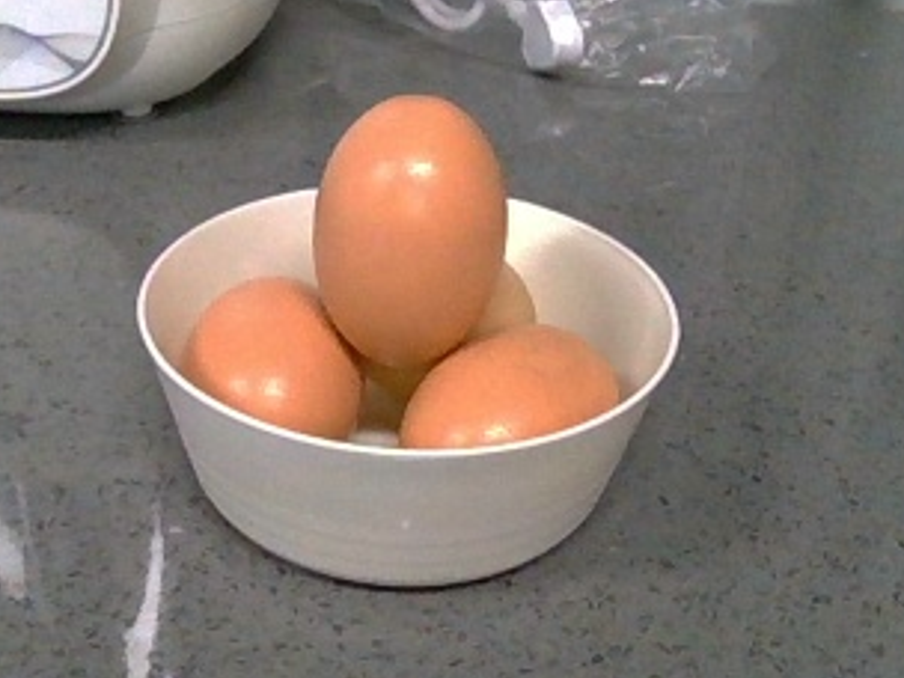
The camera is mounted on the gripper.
> Based on the image, is the egg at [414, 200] more than 2 cm across?
A. Yes B. No
A. Yes
> In camera terms, the target is the egg at [414, 200]: what left/right, up/down and forward/back move should the white bowl at [346, 509] make to get there?
A. right by 1 cm, up by 6 cm, forward by 2 cm B. right by 1 cm, down by 6 cm, forward by 2 cm
A. right by 1 cm, up by 6 cm, forward by 2 cm
